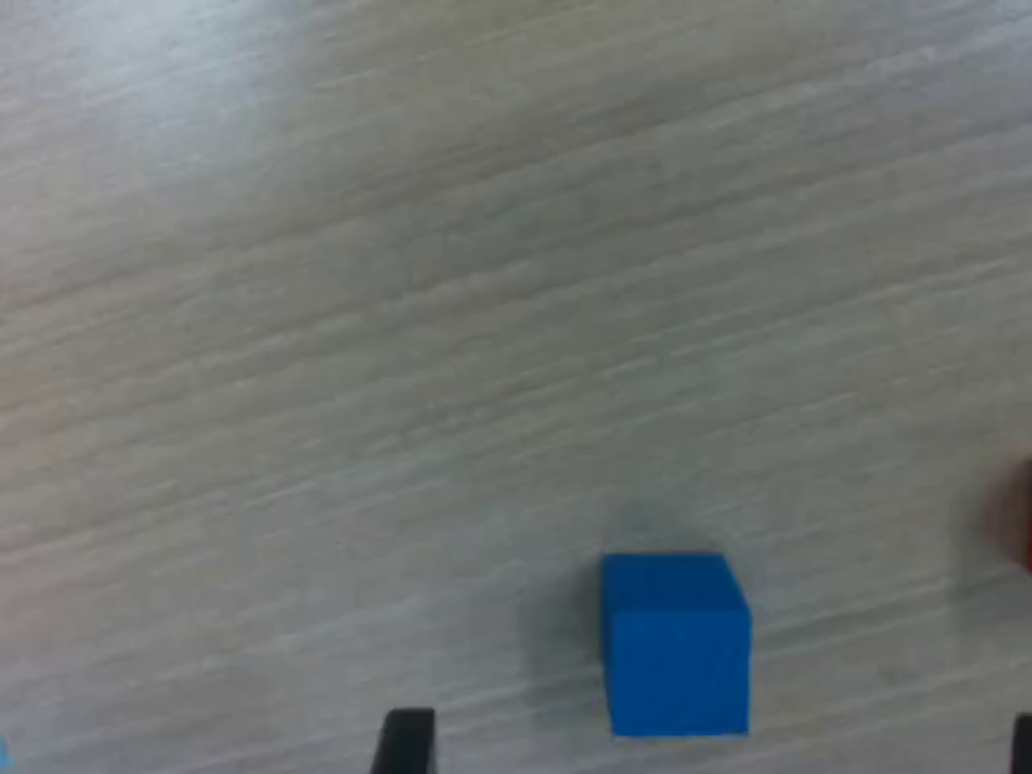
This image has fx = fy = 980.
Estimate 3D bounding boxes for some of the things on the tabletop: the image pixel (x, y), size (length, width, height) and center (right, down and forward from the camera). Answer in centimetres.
blue cube: [676, 634], [2.6, 2.6, 2.7], [2.9, 4.8, 19.3] cm

